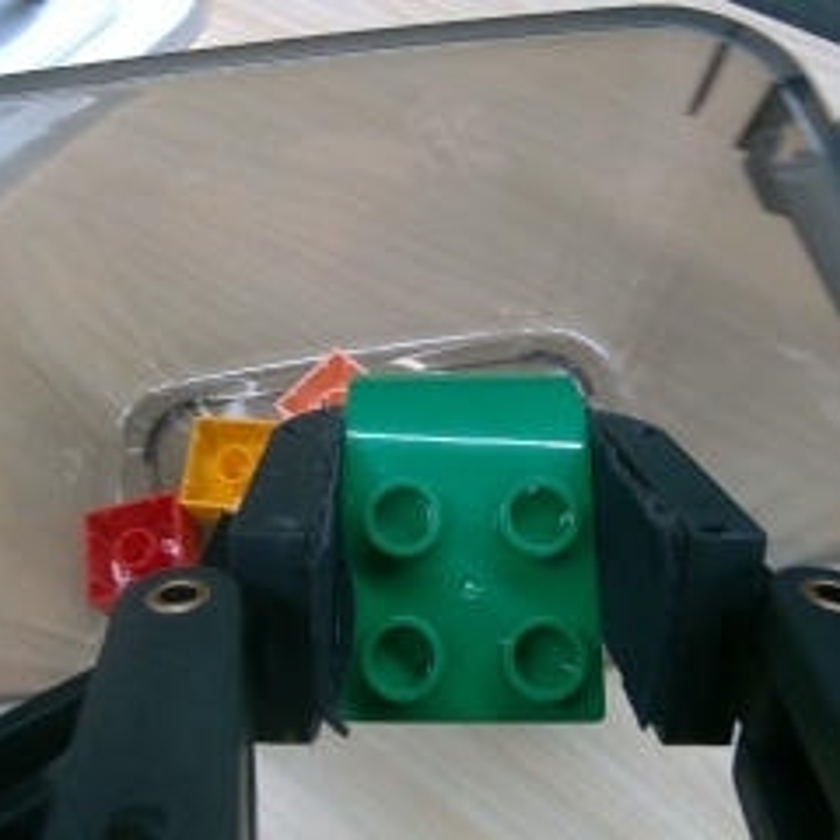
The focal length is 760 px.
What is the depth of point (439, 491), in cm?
9.5
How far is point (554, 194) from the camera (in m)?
0.255
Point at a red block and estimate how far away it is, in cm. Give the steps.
Position in the image: (138, 533)
Endpoints: (87, 565), (198, 535)
Size in pixels = sqrt((198 - 87)^2 + (565 - 535)^2) = 115 px
Actual size ≈ 3.7 cm
Depth = focal length * actual size / size in pixels = 760 * 3.7 / 115 = 24.5 cm
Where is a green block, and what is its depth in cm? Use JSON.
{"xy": [467, 498], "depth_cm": 9.4}
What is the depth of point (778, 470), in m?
0.214
